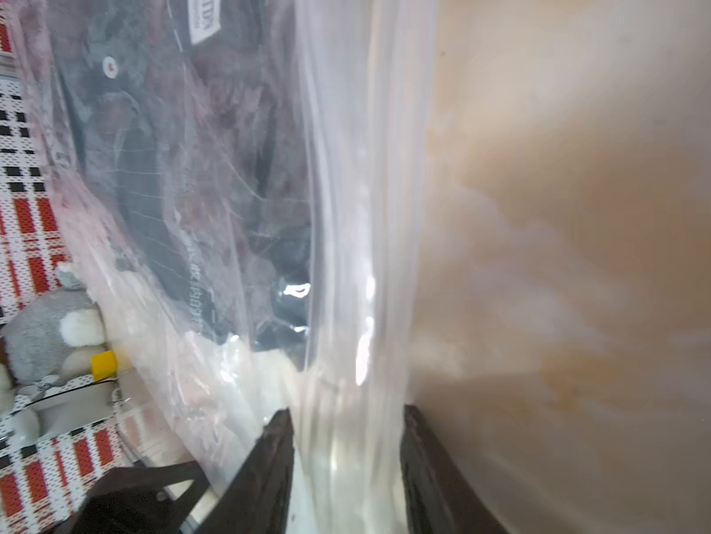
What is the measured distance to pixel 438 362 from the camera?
0.09m

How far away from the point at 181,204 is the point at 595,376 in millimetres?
153

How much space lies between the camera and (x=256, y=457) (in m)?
0.07

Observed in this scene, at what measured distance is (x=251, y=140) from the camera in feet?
0.32

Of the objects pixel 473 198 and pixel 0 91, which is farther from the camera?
pixel 0 91

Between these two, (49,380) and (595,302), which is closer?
(595,302)

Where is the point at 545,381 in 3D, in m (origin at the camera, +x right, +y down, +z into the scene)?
(0.046, 0.026, 0.076)

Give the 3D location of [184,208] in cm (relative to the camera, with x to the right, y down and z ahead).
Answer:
(-7.6, -2.4, 12.9)

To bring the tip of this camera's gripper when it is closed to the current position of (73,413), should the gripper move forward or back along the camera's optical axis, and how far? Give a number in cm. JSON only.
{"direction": "forward", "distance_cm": 35.7}

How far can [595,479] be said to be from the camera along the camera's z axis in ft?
0.24

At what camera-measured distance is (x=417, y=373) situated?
97mm

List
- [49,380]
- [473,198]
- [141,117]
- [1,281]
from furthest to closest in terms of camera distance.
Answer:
[1,281] → [49,380] → [141,117] → [473,198]

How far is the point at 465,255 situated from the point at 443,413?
0.05m

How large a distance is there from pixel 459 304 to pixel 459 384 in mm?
23

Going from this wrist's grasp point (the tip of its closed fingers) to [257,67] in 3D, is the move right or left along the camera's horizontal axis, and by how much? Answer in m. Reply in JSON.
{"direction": "left", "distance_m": 0.026}

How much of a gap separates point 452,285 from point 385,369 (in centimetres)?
3.7

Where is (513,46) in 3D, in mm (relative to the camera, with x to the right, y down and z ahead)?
(33, -43, 64)

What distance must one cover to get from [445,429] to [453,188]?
0.221ft

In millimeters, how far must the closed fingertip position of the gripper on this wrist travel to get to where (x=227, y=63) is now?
119

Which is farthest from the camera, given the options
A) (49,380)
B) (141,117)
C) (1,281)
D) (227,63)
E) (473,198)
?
(1,281)

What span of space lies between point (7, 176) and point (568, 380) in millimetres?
897

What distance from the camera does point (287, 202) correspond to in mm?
93

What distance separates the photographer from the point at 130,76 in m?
0.14

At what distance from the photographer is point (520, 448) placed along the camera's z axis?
0.269 feet

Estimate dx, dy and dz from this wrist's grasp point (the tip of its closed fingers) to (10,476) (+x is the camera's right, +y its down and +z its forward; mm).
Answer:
(-626, 307, 424)

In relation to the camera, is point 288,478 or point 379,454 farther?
point 379,454

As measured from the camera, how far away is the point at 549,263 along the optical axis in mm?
69
